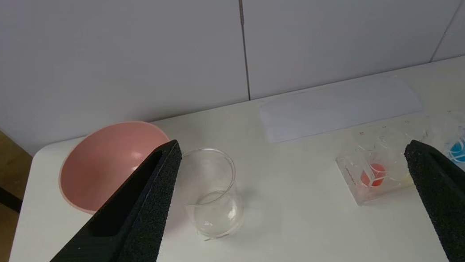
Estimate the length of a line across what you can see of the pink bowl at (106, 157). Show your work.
True size ≈ 14.3 cm
Edge pixels: (65, 199), (144, 122)
Apparent size = √((144 - 65)² + (199 - 122)²) = 110 px
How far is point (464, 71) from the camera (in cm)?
59.0
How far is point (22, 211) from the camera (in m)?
0.428
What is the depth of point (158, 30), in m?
0.403
